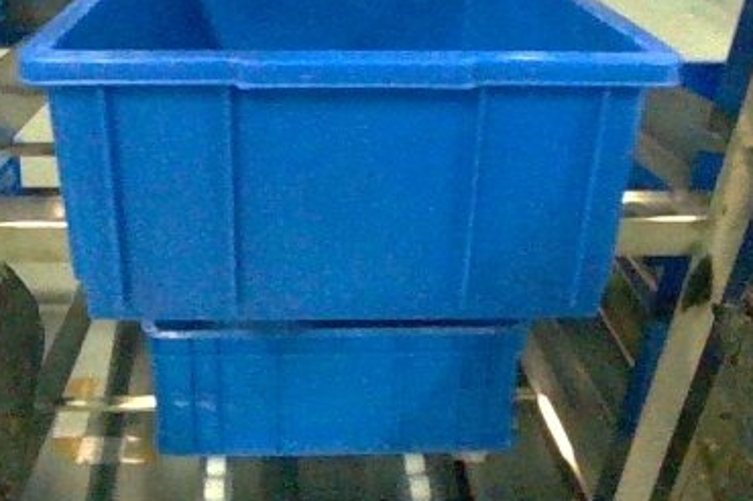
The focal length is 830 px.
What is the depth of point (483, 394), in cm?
94.6
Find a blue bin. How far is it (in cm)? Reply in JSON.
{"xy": [351, 135], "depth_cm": 46.2}
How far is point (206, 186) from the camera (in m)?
0.472
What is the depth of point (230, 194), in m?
0.468
